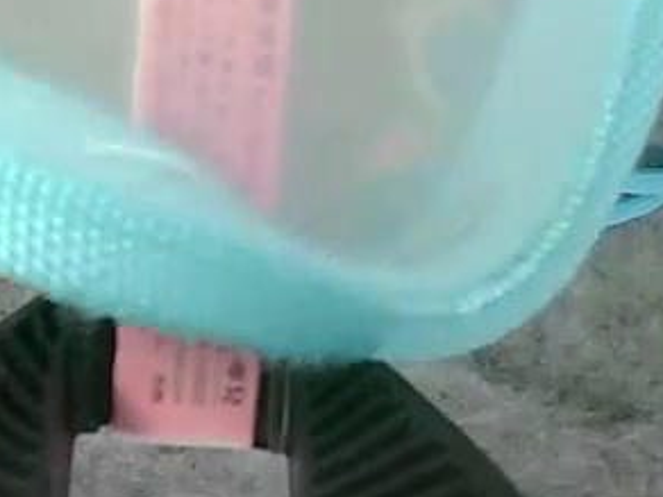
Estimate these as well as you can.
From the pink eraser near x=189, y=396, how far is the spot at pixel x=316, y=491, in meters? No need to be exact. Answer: Roughly 0.02 m.
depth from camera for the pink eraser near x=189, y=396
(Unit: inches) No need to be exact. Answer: Depth: 5 in.
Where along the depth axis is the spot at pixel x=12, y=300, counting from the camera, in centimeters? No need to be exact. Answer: Its depth is about 23 cm.
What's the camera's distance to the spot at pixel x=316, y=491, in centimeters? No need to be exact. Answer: Roughly 10 cm from the viewpoint.
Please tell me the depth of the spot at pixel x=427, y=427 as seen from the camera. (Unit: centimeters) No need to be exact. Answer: I'd estimate 11 cm.
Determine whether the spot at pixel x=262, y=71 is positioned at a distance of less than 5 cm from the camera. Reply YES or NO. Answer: NO
